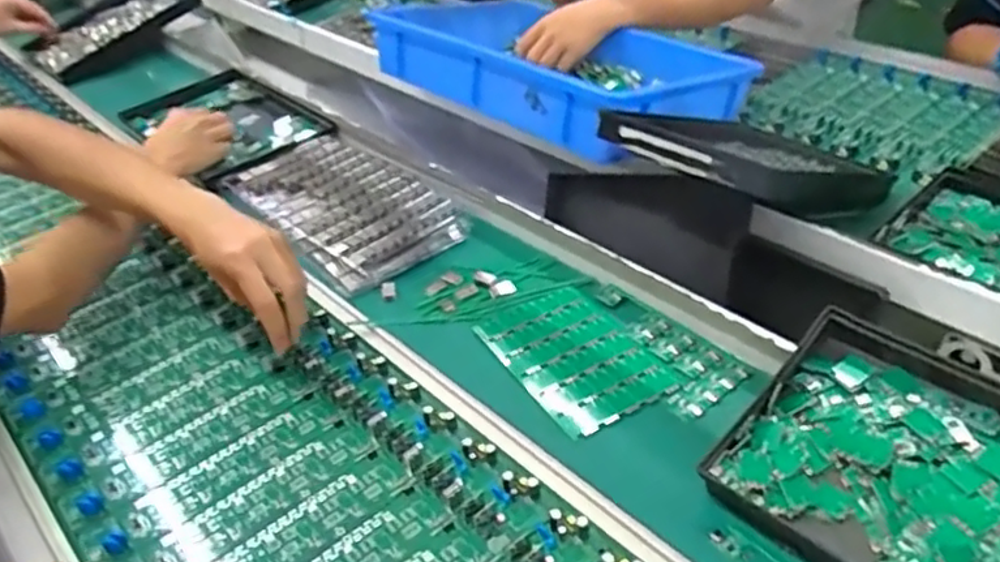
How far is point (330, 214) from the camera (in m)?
0.864
